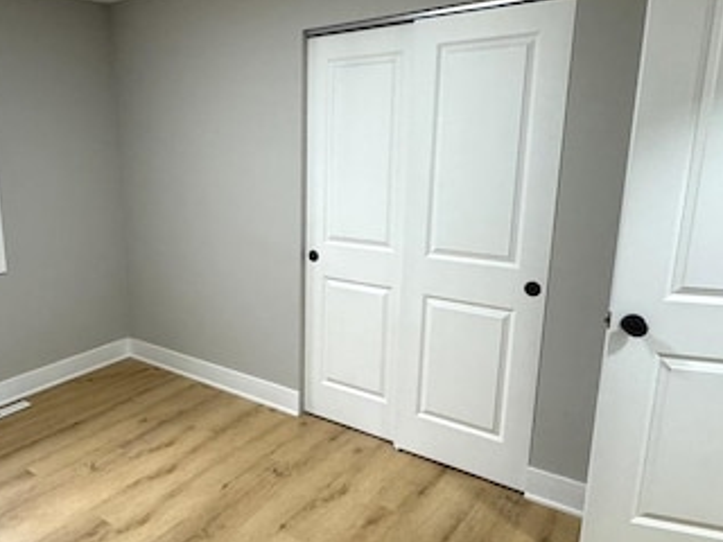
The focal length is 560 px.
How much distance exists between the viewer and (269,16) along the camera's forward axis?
9.26 ft

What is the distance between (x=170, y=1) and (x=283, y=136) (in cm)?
113

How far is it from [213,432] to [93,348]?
1259mm

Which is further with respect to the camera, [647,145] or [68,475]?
[68,475]

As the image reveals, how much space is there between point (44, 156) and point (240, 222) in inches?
50.7

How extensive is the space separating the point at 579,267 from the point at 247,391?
6.33ft

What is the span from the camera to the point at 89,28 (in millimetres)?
3202

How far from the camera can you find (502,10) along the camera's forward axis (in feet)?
7.78

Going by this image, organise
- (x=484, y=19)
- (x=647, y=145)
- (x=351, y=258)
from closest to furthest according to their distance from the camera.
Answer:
(x=647, y=145), (x=484, y=19), (x=351, y=258)

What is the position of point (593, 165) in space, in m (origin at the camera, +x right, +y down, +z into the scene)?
(0.80, -0.39, 2.35)

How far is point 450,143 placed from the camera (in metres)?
2.56

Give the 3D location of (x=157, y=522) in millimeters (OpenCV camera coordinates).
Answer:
(-855, 1042, 2185)

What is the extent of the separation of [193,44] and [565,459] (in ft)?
9.10

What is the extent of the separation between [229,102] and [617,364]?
2.20m

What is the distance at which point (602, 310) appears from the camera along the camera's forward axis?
2.42m

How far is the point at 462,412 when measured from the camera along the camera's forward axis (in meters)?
2.80

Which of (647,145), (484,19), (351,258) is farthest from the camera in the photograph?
(351,258)

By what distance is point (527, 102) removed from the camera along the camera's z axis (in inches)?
95.0

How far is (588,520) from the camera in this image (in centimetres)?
227

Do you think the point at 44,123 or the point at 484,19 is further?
the point at 44,123

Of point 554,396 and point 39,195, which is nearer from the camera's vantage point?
point 554,396

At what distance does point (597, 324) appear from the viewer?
8.02 ft

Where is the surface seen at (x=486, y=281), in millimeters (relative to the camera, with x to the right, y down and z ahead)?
(486, 40, 2628)
